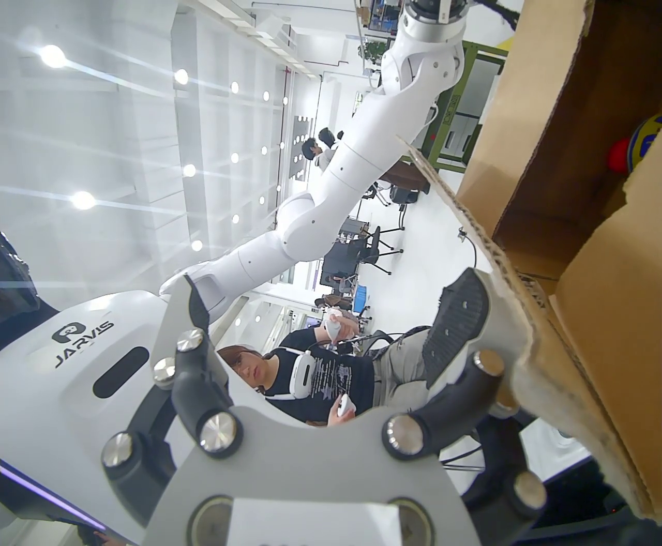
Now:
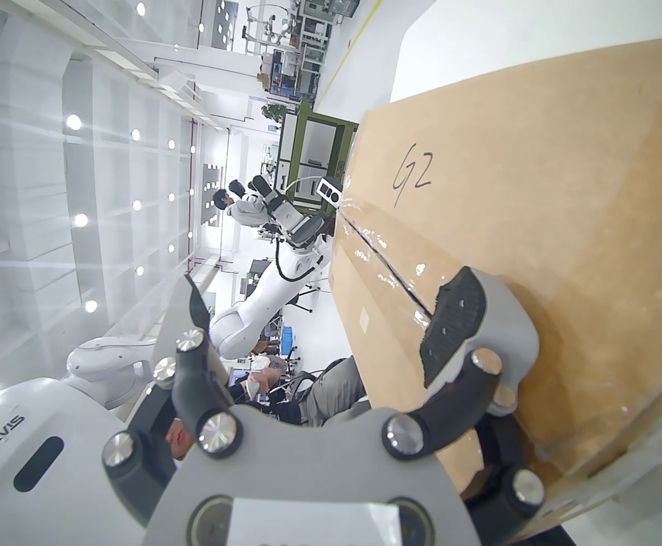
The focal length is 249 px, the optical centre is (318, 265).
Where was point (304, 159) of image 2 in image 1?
hidden
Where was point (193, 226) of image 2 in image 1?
[281, 180]
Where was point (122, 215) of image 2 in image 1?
[223, 167]
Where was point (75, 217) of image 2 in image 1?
[186, 167]
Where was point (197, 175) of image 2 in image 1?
[288, 127]
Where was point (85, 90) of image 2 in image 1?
[190, 43]
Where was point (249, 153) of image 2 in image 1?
[341, 102]
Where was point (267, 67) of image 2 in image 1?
[367, 0]
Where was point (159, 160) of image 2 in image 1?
[254, 113]
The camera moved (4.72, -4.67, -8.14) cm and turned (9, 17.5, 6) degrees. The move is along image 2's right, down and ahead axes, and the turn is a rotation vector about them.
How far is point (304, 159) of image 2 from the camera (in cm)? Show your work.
Match in image 1: hidden, so can't triangulate
Depth by eye ≈ 185.9 cm
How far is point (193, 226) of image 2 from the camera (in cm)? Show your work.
Match in image 1: (281, 180)
Lens distortion: small
Without the rotation = (281, 180) rotated by (-9, -17.5, -6) degrees = (193, 224)
Disparity in y = 224 - 226 = -2 px, too small to triangulate
Depth by eye ≈ 680.4 cm
